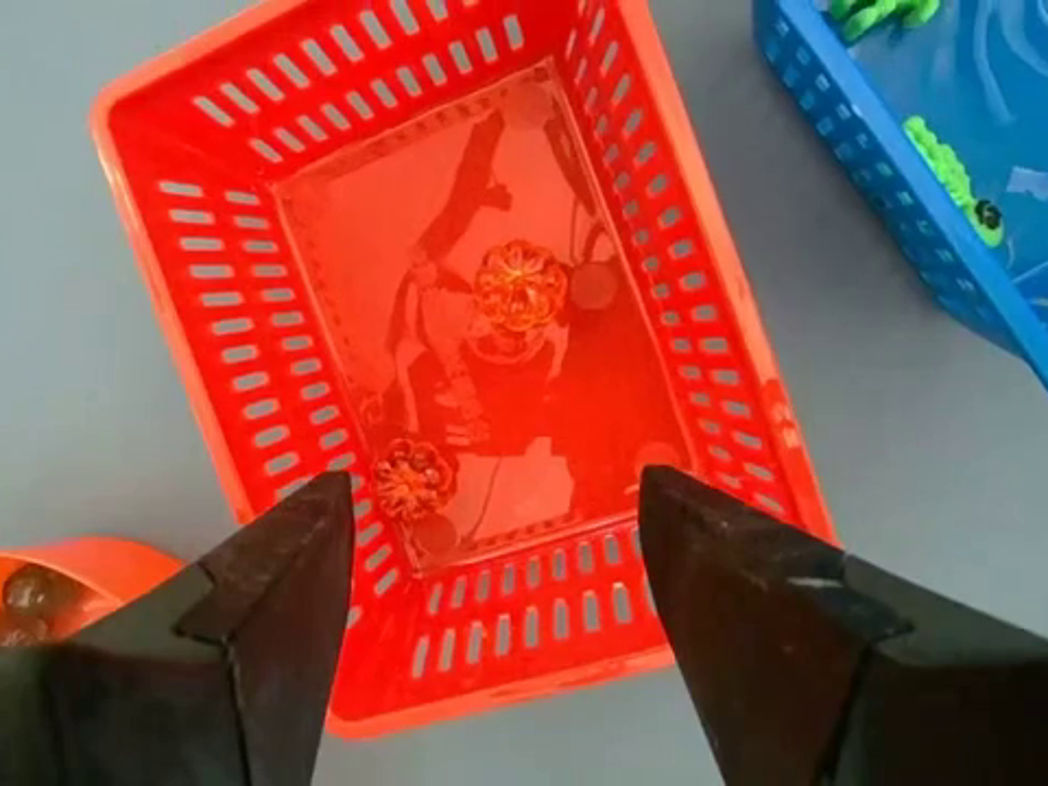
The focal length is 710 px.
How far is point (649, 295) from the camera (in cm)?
17.9
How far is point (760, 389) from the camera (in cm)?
13.0
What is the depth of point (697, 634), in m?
0.09
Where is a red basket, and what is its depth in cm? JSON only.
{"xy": [365, 149], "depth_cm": 19.7}
